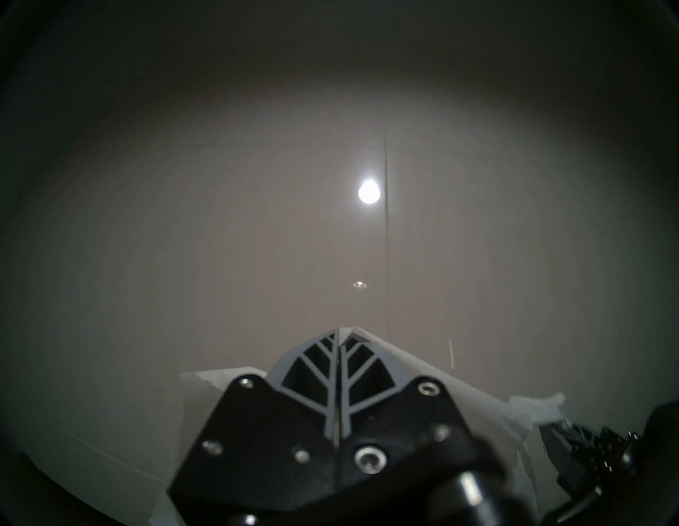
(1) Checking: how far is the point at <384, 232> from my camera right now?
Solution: 395 mm
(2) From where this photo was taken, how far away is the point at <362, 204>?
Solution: 428 mm
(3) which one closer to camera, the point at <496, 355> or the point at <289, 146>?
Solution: The point at <496, 355>
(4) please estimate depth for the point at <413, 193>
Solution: 441 mm
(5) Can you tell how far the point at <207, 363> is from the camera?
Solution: 290 mm
